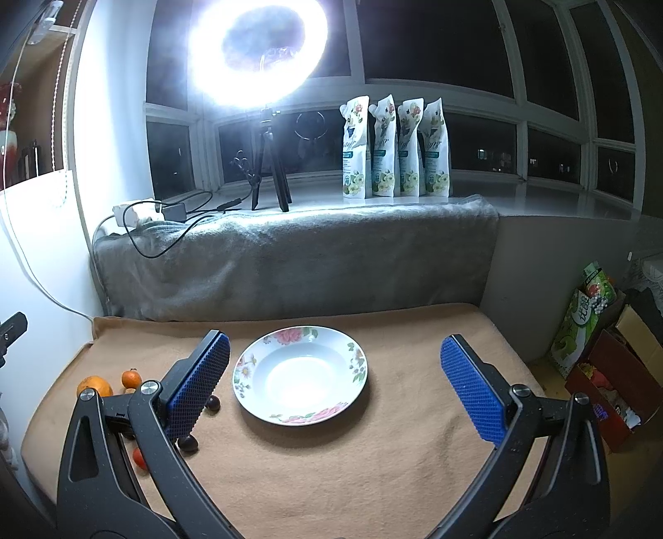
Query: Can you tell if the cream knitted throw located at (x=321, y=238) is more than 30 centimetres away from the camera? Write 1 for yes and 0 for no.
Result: not in frame
Query: Depth to the tan blanket located at (x=332, y=477), please. In cm, please. A rough figure will do. Spell it out.
Result: nineteen centimetres
Query: Tell me which of the floral plate and point (x=393, y=259) is more distant from the lens.
Result: point (x=393, y=259)
Query: Point to the grey throw.
Result: (x=290, y=265)
